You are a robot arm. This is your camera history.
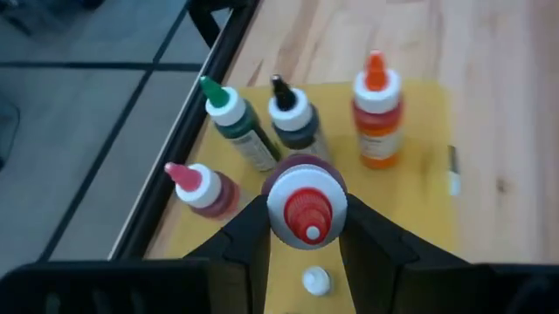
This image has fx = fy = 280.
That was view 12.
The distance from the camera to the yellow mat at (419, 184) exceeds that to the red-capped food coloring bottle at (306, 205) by 145 mm.
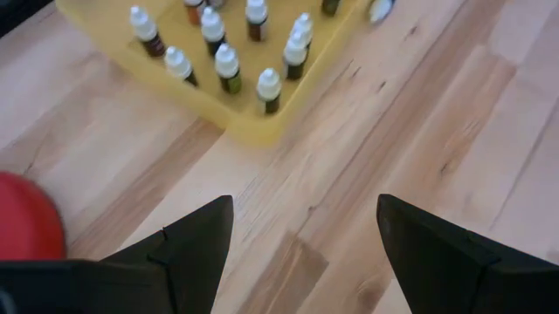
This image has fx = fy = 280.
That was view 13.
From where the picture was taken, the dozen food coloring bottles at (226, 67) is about 219 mm away.
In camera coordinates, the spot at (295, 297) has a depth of 203 mm.
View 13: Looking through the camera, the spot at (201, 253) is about 76 mm away.
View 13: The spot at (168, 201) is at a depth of 222 mm.
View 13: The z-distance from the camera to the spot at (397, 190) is 230 mm.
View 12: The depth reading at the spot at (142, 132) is 1722 mm.
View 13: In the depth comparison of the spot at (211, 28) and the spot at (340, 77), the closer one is the spot at (211, 28).
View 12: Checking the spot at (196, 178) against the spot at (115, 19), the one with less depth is the spot at (196, 178).
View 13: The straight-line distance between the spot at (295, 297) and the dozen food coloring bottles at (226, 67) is 179 mm.
